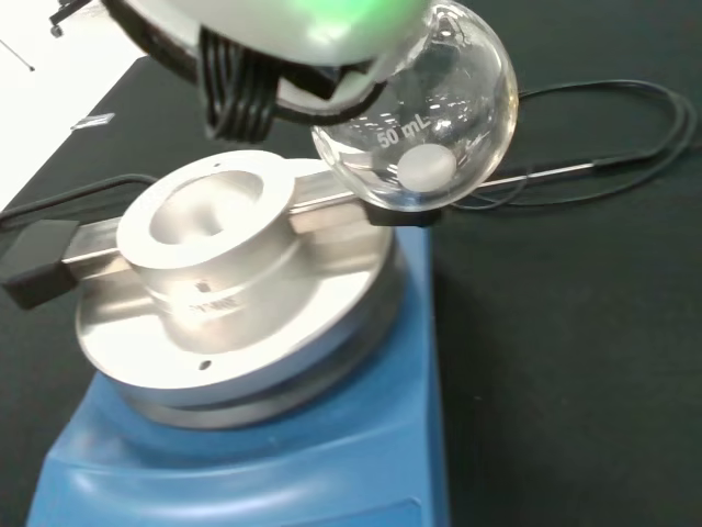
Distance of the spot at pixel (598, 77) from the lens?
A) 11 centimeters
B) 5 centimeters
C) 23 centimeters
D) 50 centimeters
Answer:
D) 50 centimeters
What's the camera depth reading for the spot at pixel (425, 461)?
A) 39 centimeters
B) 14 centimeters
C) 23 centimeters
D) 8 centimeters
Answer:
C) 23 centimeters
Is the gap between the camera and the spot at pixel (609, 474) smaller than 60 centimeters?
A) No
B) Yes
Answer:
B) Yes
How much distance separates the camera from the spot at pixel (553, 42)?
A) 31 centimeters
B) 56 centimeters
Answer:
B) 56 centimeters
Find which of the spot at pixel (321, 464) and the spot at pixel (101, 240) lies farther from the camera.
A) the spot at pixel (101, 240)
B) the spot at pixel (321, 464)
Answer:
A) the spot at pixel (101, 240)
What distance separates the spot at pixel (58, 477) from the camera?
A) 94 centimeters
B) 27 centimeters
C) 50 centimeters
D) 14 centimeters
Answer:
B) 27 centimeters
